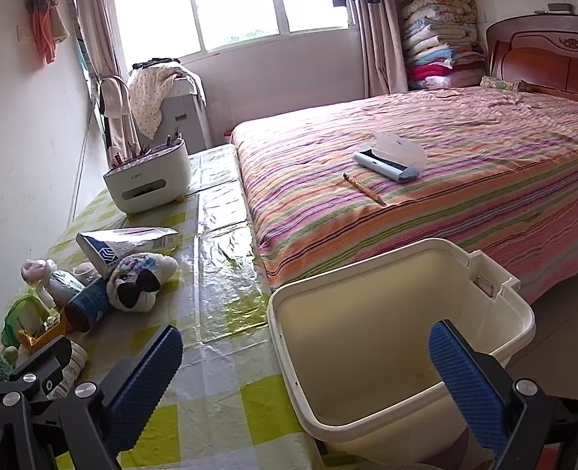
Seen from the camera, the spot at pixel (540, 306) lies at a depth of 25 in.
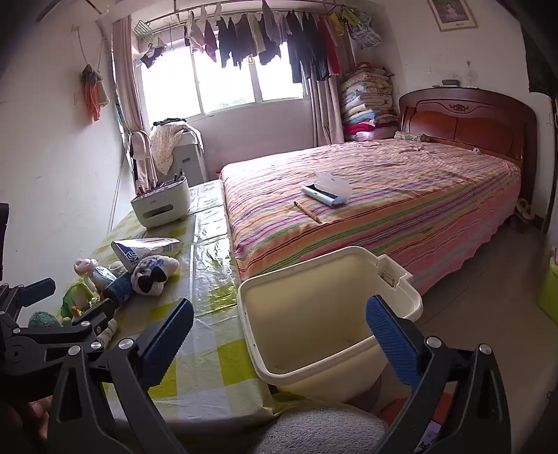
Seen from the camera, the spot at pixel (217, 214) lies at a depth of 25 in.
